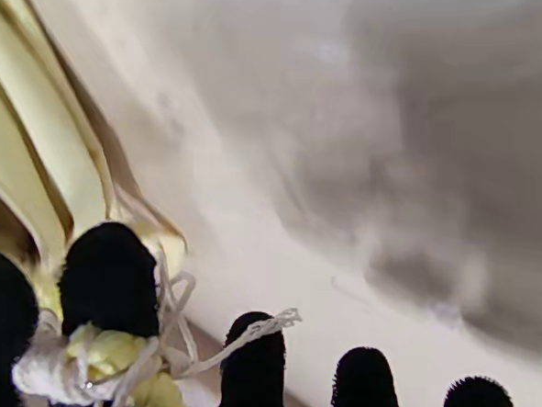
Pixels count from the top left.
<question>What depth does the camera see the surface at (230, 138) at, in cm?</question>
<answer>Estimated at 17.1 centimeters.</answer>
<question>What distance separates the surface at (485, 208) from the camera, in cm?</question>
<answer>It's roughly 11.2 centimeters from the lens.</answer>
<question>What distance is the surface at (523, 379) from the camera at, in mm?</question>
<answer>The surface at (523, 379) sits about 155 millimeters away.</answer>
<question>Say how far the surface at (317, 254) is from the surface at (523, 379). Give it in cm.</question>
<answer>About 8.1 centimeters apart.</answer>
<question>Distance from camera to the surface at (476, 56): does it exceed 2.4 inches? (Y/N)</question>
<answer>Y.</answer>
